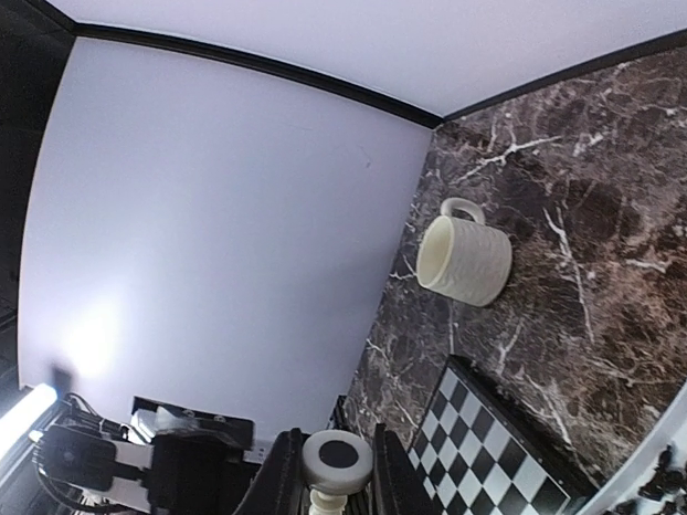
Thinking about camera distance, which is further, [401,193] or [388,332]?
[401,193]

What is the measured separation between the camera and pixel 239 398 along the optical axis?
0.902m

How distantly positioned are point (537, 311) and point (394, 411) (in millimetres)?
345

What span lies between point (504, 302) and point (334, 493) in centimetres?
39.3

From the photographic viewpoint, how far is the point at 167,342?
848 mm

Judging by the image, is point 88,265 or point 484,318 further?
point 88,265

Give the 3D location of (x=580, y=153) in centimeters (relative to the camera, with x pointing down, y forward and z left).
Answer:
(-10.9, 33.6, -25.1)

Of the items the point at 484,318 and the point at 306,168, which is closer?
the point at 484,318

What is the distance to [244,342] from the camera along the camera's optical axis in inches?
34.58

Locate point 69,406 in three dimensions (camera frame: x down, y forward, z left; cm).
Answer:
(42.3, 81.8, 77.4)

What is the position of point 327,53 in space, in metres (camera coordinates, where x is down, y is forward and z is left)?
(-0.389, 0.651, 0.029)

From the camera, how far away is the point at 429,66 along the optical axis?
57.7 cm

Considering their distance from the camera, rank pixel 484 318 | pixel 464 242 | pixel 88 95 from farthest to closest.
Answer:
pixel 88 95 > pixel 484 318 > pixel 464 242

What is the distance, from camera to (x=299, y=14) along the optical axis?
0.511 m

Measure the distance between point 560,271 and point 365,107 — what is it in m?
0.631

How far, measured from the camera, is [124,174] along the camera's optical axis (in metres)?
0.763

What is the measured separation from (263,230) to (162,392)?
508 mm

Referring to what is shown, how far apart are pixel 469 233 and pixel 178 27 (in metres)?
0.714

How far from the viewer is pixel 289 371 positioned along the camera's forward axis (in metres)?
0.909

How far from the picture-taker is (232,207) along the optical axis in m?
0.819

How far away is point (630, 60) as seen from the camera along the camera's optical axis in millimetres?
270

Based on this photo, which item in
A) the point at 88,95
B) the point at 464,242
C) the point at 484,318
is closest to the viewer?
the point at 464,242

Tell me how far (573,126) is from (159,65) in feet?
2.753
